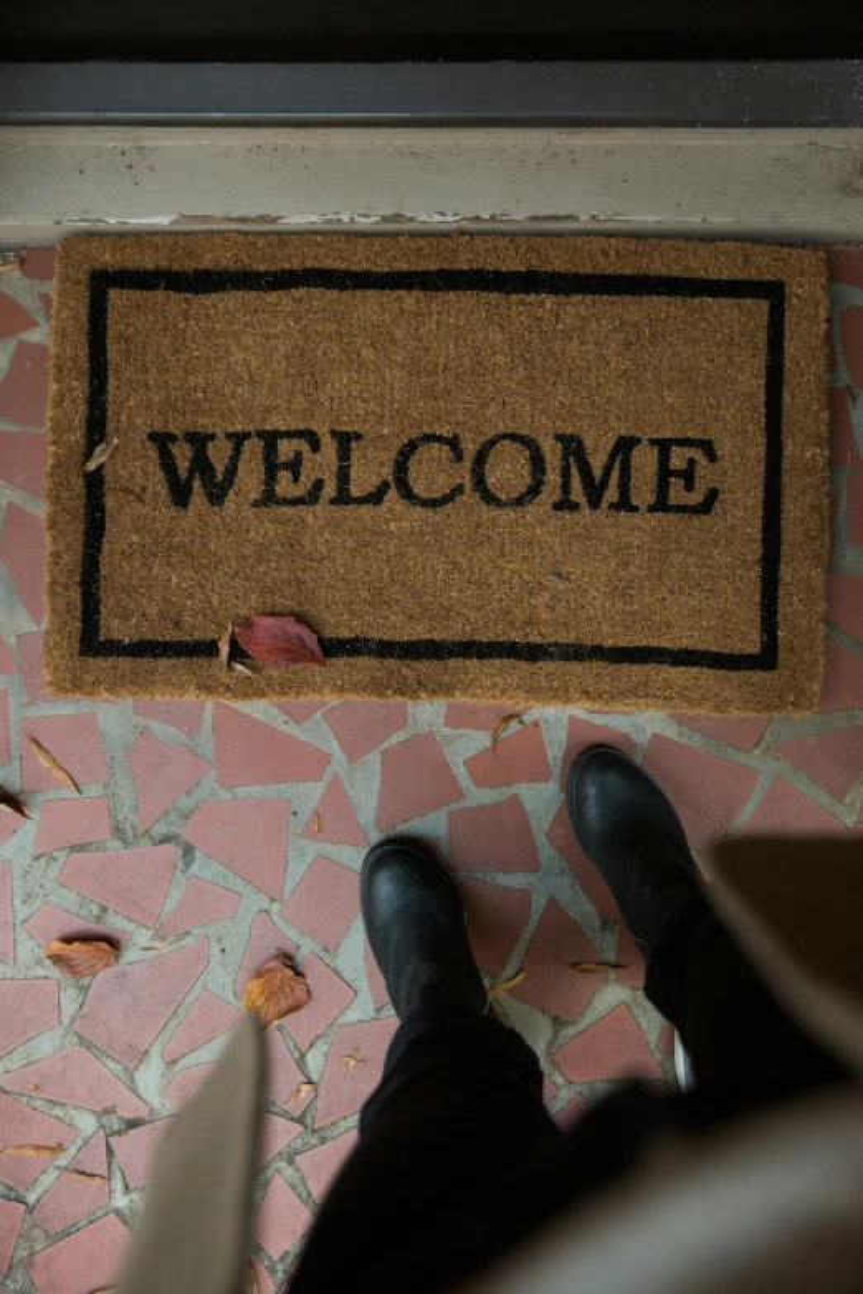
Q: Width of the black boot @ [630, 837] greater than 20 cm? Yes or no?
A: No.
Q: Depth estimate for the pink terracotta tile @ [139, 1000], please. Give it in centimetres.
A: 110.7 cm.
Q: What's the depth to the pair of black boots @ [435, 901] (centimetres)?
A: 106.5 cm.
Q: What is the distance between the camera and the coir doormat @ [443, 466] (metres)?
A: 1.092 m.
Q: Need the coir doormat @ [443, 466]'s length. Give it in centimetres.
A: 74.2 cm.
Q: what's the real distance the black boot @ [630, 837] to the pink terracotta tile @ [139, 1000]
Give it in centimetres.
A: 50.4 cm.
